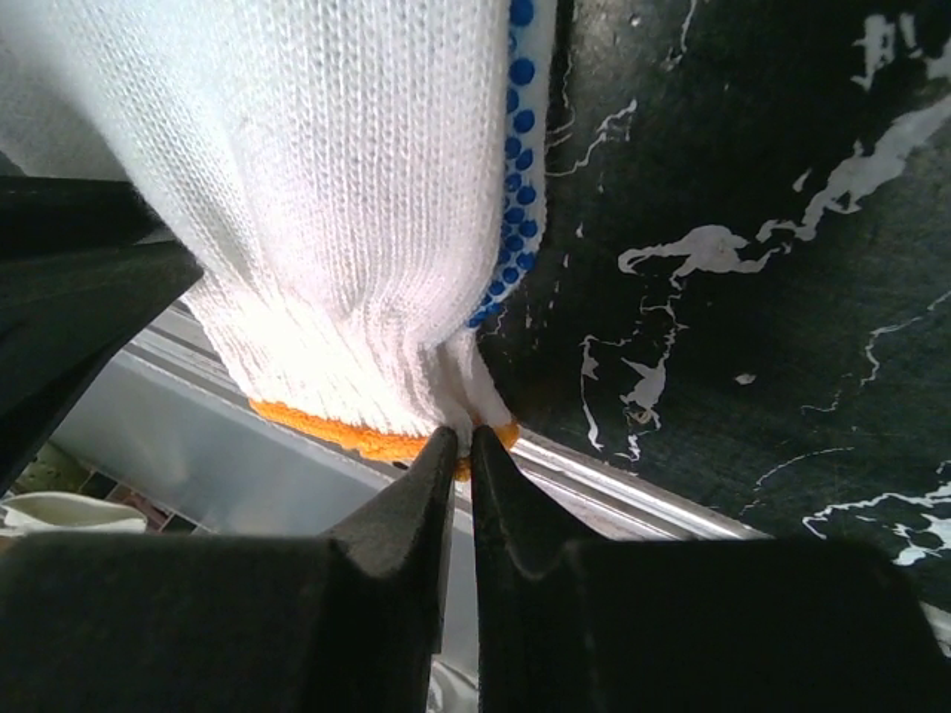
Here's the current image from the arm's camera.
With the gripper as reference, the white knit glove at (315,141) sits to the left.
The white knit glove at (315,141) lies at roughly 8.3 cm from the camera.
